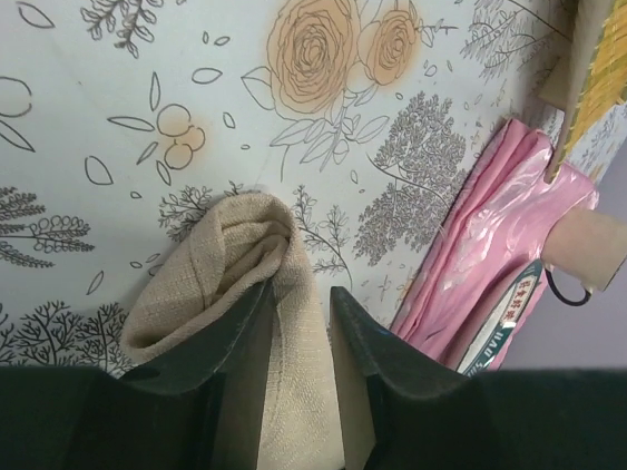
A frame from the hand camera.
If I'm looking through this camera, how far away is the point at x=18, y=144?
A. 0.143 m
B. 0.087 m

B

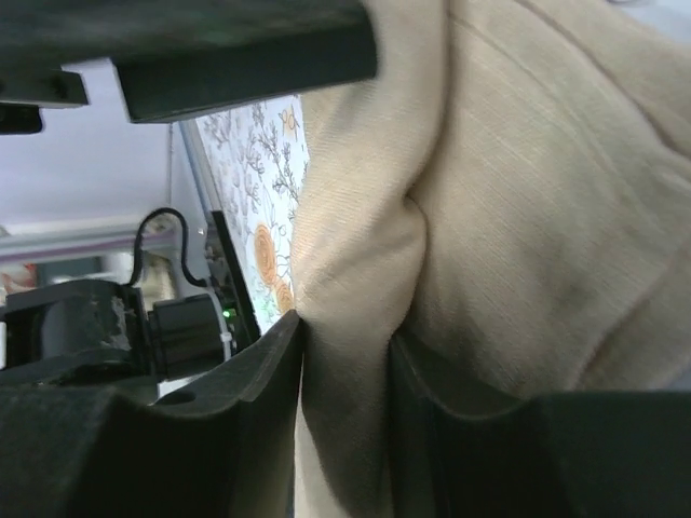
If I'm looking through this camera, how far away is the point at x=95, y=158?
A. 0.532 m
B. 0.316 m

A

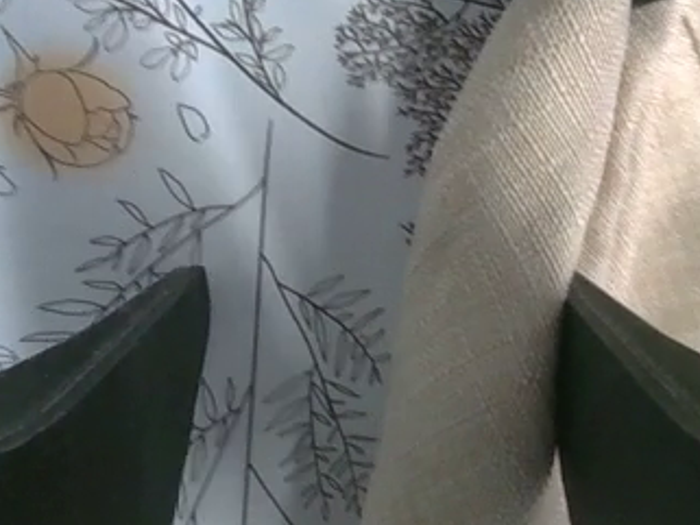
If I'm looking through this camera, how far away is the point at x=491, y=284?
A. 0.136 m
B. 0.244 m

A

